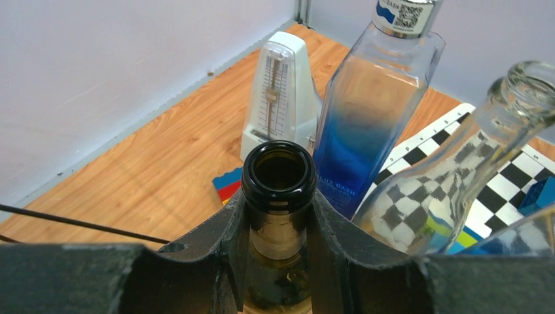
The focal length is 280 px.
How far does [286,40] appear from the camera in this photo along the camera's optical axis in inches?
11.96

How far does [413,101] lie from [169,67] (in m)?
0.45

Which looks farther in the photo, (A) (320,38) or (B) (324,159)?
(A) (320,38)

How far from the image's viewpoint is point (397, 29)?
0.15 m

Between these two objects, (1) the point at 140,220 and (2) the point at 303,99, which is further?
(1) the point at 140,220

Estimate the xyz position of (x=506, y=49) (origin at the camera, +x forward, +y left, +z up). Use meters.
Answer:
(0.502, -0.403, 0.198)

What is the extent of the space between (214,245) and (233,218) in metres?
0.02

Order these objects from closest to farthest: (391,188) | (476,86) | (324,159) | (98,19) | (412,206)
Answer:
(412,206)
(391,188)
(324,159)
(98,19)
(476,86)

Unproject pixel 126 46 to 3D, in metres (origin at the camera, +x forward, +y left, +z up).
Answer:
(0.420, 0.234, 0.169)

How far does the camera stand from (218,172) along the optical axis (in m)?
0.44

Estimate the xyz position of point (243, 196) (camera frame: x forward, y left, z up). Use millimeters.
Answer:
(109, 15, -14)

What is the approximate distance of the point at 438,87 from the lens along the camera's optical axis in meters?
0.63

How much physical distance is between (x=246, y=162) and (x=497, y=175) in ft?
1.63

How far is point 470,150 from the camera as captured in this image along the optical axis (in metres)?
0.16

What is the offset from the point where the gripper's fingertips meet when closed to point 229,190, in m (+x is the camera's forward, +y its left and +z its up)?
(0.236, 0.071, -0.025)

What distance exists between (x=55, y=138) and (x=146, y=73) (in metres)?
0.17

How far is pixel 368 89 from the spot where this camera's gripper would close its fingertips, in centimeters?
8.5

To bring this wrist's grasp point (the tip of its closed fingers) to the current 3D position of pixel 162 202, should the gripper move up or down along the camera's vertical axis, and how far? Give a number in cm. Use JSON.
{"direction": "down", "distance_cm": 4.5}

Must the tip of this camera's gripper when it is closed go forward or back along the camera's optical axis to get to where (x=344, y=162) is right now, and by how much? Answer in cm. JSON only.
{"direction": "forward", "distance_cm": 9.3}

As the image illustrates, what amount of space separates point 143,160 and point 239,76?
0.25 m

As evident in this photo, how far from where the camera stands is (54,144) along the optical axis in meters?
0.41

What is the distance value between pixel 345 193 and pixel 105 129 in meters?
0.41

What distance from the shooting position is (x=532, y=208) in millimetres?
397

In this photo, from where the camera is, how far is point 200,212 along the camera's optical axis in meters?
0.40

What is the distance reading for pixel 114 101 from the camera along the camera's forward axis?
452 mm

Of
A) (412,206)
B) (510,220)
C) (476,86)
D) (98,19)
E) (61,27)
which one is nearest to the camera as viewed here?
(412,206)
